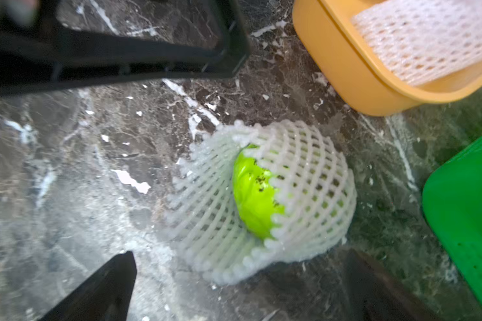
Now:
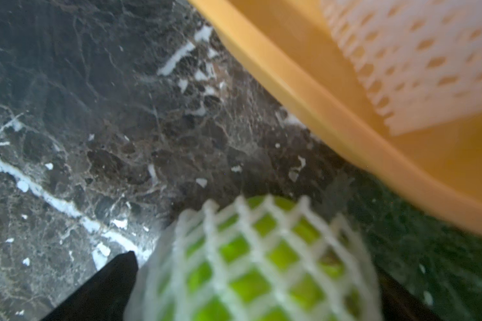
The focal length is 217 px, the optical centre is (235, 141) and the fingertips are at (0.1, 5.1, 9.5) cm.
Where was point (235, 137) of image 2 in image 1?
[288, 80]
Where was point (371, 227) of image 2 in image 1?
[350, 141]
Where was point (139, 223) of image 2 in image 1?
[223, 109]
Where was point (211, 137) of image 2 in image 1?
[275, 76]
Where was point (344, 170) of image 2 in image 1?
[341, 111]
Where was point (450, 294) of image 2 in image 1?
[381, 181]
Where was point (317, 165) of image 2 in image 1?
[328, 105]
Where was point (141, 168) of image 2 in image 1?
[231, 80]
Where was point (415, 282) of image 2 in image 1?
[366, 172]
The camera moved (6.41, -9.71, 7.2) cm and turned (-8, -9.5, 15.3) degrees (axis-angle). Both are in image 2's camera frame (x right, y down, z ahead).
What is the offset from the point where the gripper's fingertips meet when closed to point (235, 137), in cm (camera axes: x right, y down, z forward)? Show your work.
In image 1: (288, 80)
Lens distortion: small
Without the rotation = (288, 80) rotated by (8, 9.5, -15.3) degrees = (307, 23)
Disparity in y = 23 − 137 = -114 px
Pixels from centre = 23 − 141 = -118 px
Depth = (focal length × move down − pixels from centre × move ahead) ÷ disparity = (217 × (-9.71) − (-118) × 7.2) ÷ (-114) = (-2107.07 − (-849.6)) ÷ (-114) = -1257.47 ÷ (-114) = 11.0 cm
Right of the camera = (x − centre x) × depth ÷ focal length = (235 − 235) × 11.0 ÷ 217 = 0.0 cm
Down from the camera = (y − centre y) × depth ÷ focal length = (137 − 141) × 11.0 ÷ 217 = -0.2 cm
From the fingertips = (right, down, depth) − fingertips = (0.0, -0.2, 11.0) − (0.1, 5.1, 9.5) = (-0.1, -5.3, 1.5) cm
Would closing now pinch that exact spot? no
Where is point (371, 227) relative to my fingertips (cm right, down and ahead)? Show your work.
In image 1: (350, 141)
Lens distortion: small
Without the rotation = (350, 141) rotated by (8, 9.5, -15.3) degrees = (395, 69)
Disparity in y = 69 − 227 = -158 px
Pixels from centre = 69 − 141 = -72 px
Depth = (focal length × move down − pixels from centre × move ahead) ÷ disparity = (217 × (-9.71) − (-72) × 7.2) ÷ (-158) = (-2107.07 − (-518.4)) ÷ (-158) = -1588.67 ÷ (-158) = 10.1 cm
Right of the camera ≈ 6.3 cm
Down from the camera ≈ 3.7 cm
From the fingertips = (right, down, depth) − fingertips = (6.3, 3.7, 10.1) − (0.1, 5.1, 9.5) = (6.2, -1.4, 0.6) cm
Would closing now pinch that exact spot? no
